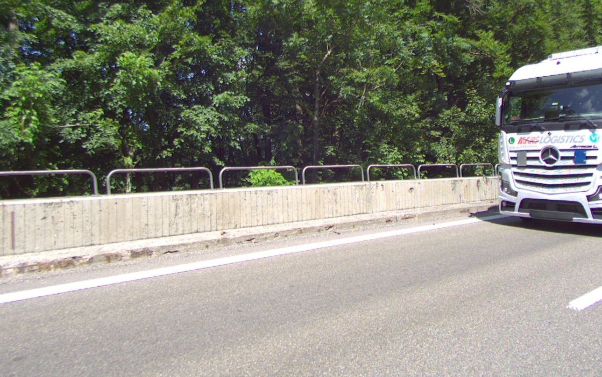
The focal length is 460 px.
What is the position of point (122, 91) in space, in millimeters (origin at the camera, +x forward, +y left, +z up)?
(11469, 4502, 2349)

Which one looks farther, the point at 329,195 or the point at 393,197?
the point at 393,197

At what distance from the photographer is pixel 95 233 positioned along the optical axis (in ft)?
23.1

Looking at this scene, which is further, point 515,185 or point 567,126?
point 515,185

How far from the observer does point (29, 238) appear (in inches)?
254

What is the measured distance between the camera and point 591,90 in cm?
1069

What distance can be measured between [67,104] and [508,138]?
475 inches

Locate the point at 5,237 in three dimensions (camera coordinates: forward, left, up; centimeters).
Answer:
(629, 399, -63)

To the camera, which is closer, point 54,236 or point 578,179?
point 54,236

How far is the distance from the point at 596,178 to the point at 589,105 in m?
2.78

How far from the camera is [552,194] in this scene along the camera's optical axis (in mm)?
9483

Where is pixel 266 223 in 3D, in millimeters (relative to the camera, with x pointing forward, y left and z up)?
(8960, 660, -641)

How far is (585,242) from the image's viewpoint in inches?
318

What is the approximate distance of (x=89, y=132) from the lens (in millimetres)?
13203

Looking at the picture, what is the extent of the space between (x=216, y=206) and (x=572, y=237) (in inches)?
256

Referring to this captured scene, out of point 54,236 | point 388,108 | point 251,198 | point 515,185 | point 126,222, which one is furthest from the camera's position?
point 388,108

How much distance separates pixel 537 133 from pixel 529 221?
80.7 inches

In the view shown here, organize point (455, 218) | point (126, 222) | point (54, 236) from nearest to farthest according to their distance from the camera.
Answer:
point (54, 236) < point (126, 222) < point (455, 218)

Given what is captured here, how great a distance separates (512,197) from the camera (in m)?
10.2

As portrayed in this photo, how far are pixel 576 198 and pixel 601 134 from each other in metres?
1.26

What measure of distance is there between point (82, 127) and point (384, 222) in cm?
883

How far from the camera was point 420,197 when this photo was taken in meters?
12.2

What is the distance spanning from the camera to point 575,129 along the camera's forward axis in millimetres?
9100
